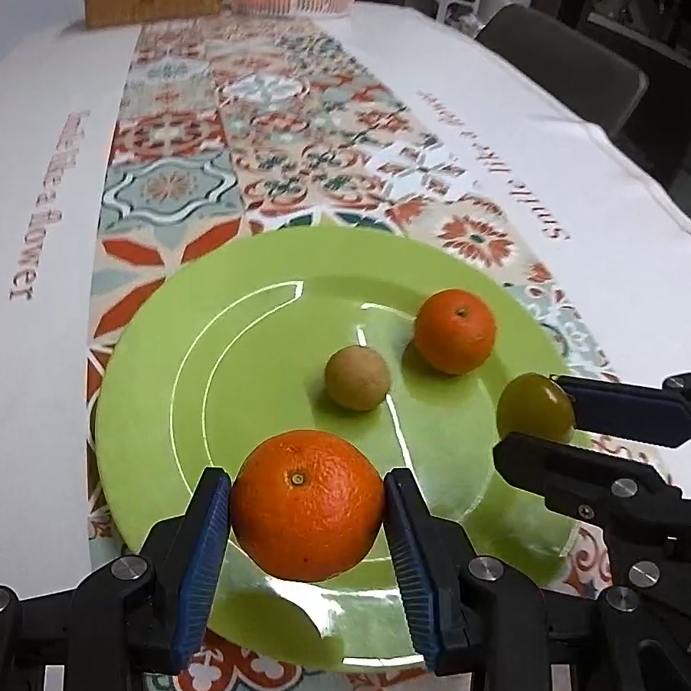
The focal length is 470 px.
**Which way, left or right in the camera view, would the small tan round fruit at (x=356, y=378) need to slide to close the horizontal gap with the green tomato-like fruit at (x=536, y=413)?**
right

**If the camera image is displayed rotated a half-turn, which side, right or left, would the green tomato-like fruit at (x=536, y=413) be on relative to the small tan round fruit at (x=356, y=378)?**
left

**If the gripper traveled in a straight line from the camera to each object, which trip would be shorter, the small tan round fruit at (x=356, y=378) or the green tomato-like fruit at (x=536, y=413)?**
the green tomato-like fruit

**Does moving the green plate at (x=190, y=392) to the image centre require increasing its x-coordinate?**
yes

**Is the green plate at (x=190, y=392) closer to the image's left edge than to its right edge?**
yes

